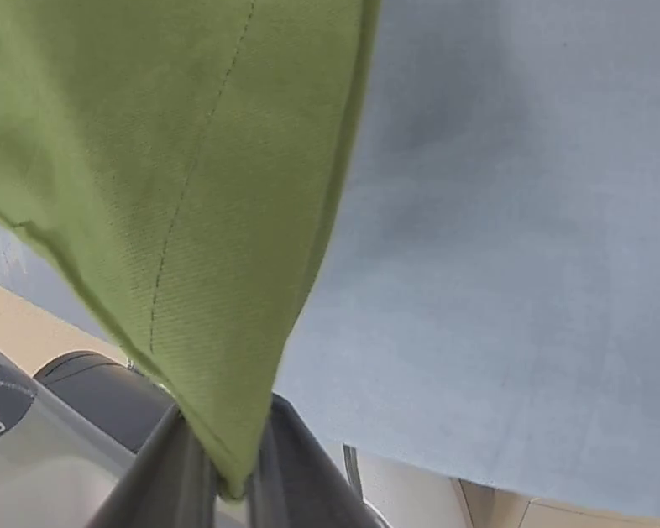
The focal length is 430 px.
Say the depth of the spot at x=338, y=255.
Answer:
4.6 inches.
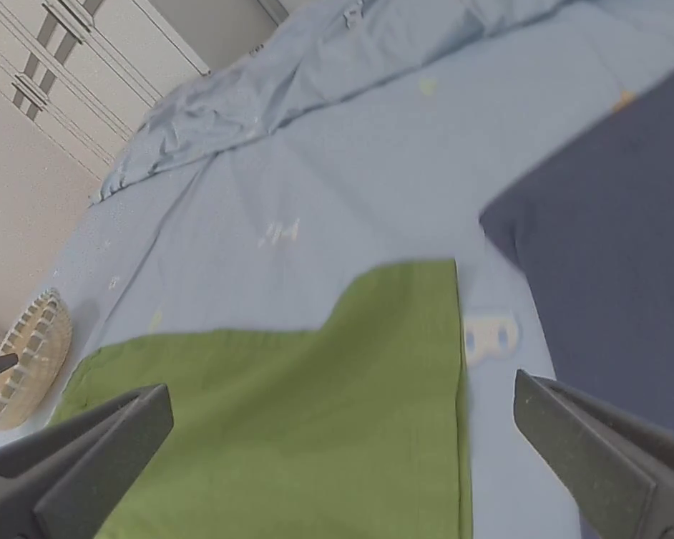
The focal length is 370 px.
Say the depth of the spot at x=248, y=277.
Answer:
14.3 inches.
